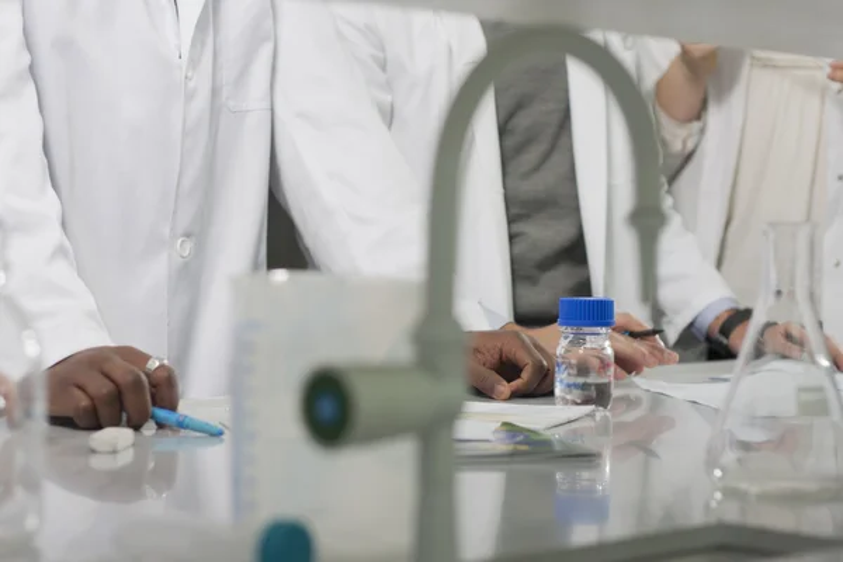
Can you estimate how long the blue bottle cap seen at (586, 312) is (cm)? Reply in plain English.
Roughly 5 cm at its longest.
Can you estimate how long the laboratory glassware seen at (585, 353) is (cm)? Reply in plain English.
Roughly 11 cm at its longest.
Please tell me the depth of the blue bottle cap seen at (586, 312) as seen from the camera. Give it in cm. Reply in plain English.
146 cm.
Can you estimate how wide the laboratory glassware seen at (585, 353) actually is (cm)? Reply in plain English.
Something like 6 cm.
What is the distance between the camera and the blue pen seen at (184, 422) (cm)? Reply in plain English.
Its depth is about 137 cm.
Using depth, how far is the laboratory glassware seen at (585, 353) from the blue pen seen at (184, 422) (cm)? Reply in plain English.
It comes to 43 cm.
